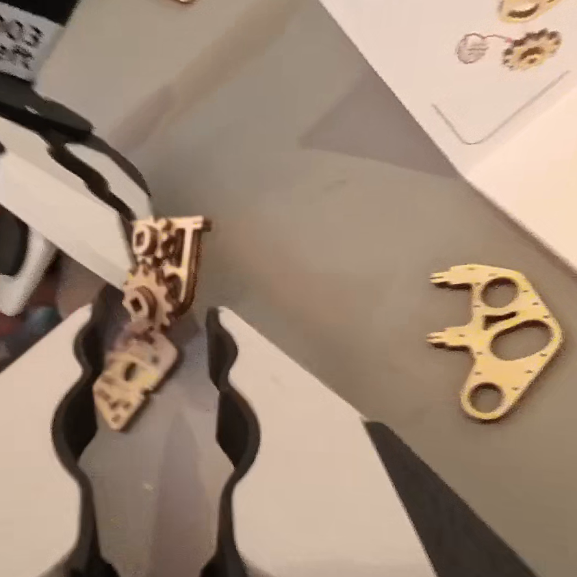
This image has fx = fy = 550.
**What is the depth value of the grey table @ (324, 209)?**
Around 22.0 cm.

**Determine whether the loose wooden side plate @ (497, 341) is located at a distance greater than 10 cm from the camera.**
Yes.

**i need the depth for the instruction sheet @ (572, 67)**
Around 18.9 cm.

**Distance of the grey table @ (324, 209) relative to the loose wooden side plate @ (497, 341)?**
Around 8.1 cm.

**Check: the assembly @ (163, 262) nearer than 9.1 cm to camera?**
No.

